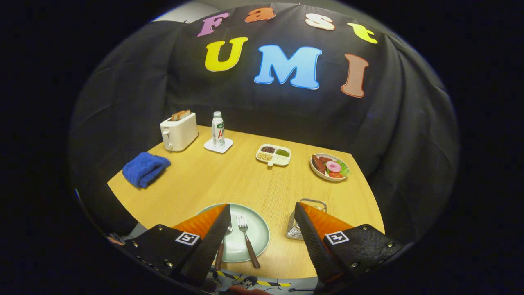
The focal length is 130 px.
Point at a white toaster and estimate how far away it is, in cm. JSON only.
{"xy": [178, 131], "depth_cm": 51.2}
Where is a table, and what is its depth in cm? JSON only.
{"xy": [229, 184], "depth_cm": 42.5}
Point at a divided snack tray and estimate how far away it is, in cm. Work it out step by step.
Pixel: (274, 155)
Edge pixels: (256, 152), (290, 159)
Size in pixels = √((290 − 256)² + (159 − 152)²) = 35 px
Real size ≈ 15.3 cm
Depth = focal length × real size / size in pixels = 130 × 15.3 / 35 = 56.8 cm
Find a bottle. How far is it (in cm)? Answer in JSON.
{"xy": [218, 130], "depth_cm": 55.9}
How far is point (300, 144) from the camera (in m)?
0.723
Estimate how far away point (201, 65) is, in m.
0.583
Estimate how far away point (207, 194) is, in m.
0.371
